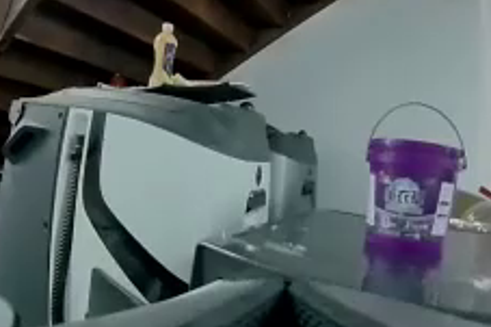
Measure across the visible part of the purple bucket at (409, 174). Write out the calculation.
True size ≈ 13.4 cm
Opposite edges: (371, 180), (456, 183)
Size in pixels = √((456 − 371)² + (183 − 180)²) = 85 px
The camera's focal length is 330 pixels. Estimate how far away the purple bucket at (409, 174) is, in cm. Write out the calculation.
Depth = focal length × true size ÷ size in pixels = 330 × 13.4 ÷ 85 = 52.0 cm
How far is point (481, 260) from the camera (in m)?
0.43
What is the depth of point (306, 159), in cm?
145.2
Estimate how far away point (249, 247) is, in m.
0.39
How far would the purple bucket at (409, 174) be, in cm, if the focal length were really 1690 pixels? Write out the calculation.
Depth = focal length × true size ÷ size in pixels = 1690 × 13.4 ÷ 85 = 266.4 cm
